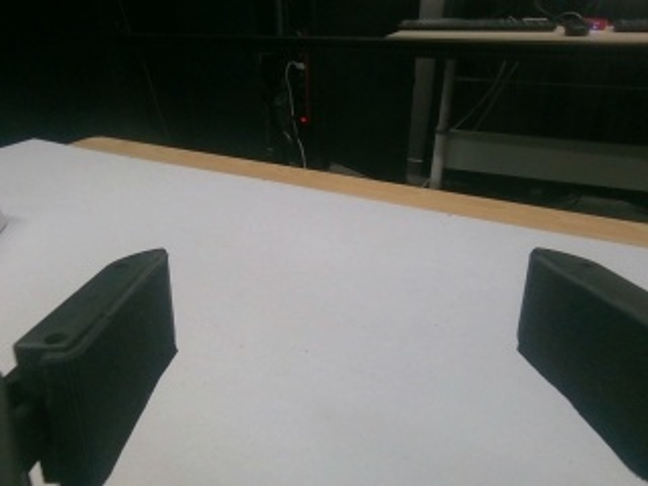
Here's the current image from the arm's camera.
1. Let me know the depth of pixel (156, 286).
Roughly 0.086 m.
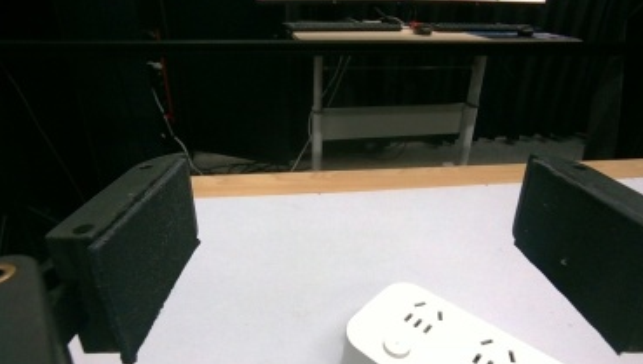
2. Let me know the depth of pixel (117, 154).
Roughly 1.360 m.
